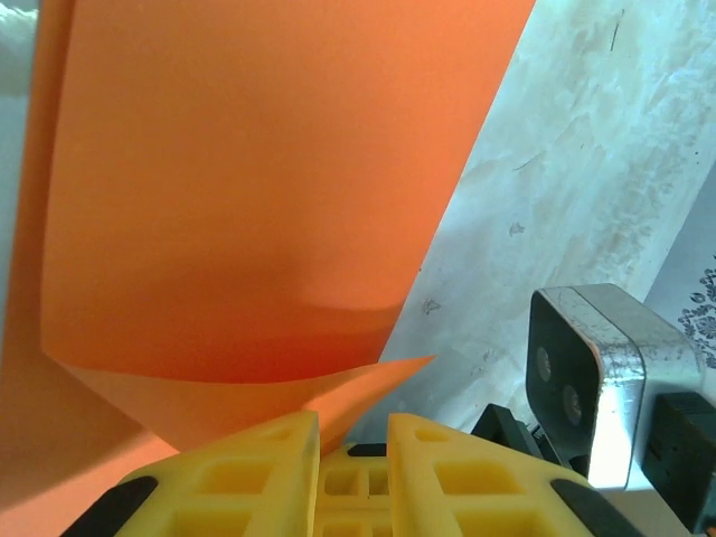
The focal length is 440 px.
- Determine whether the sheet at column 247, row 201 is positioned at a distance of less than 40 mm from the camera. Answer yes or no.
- no
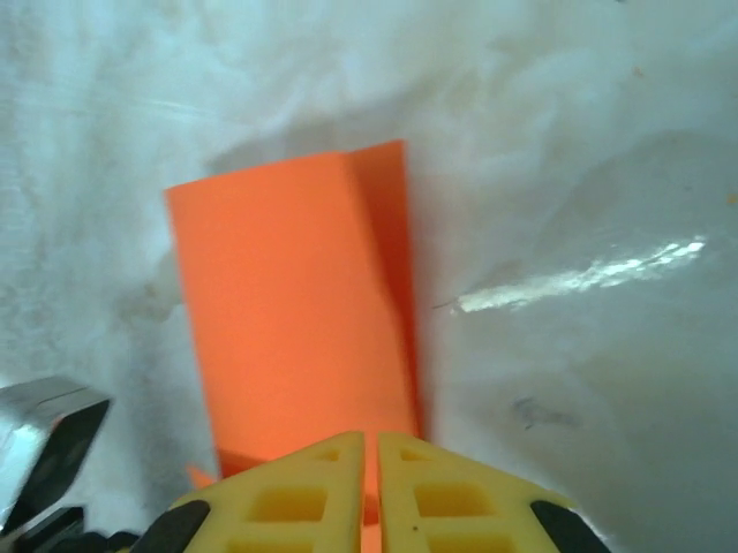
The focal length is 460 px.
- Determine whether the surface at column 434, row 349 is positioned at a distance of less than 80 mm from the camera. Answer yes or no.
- no
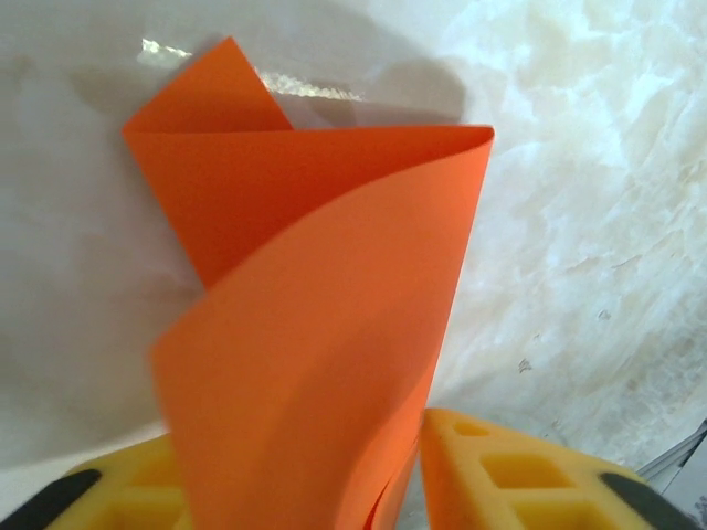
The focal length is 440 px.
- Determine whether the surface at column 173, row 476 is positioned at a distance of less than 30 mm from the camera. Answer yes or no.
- no
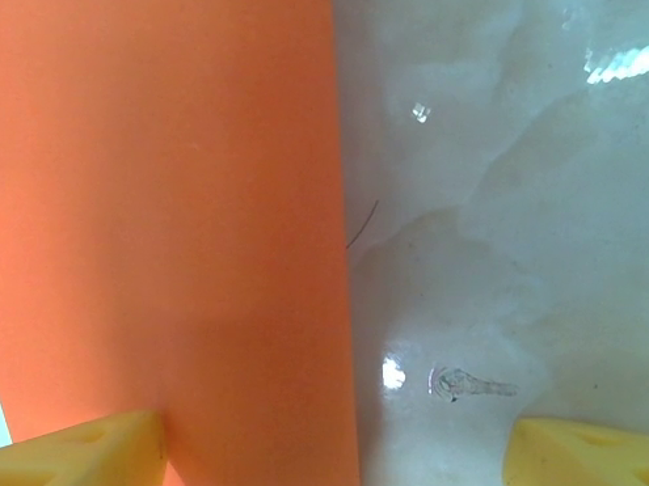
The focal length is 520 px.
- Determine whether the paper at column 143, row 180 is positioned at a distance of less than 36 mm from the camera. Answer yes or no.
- no
